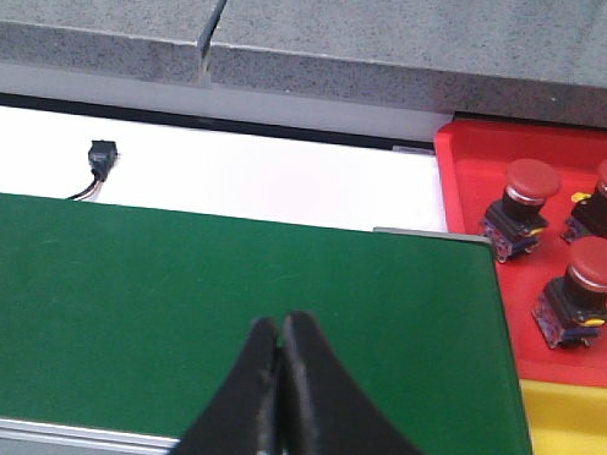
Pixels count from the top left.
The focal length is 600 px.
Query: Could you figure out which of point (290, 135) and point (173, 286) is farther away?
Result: Point (290, 135)
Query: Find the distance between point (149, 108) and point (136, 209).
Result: 20.5 cm
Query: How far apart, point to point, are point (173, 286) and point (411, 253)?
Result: 14.8 cm
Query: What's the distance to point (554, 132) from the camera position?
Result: 53.2 cm
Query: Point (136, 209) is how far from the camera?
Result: 38.7 cm
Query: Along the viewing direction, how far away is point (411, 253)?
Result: 38.2 cm
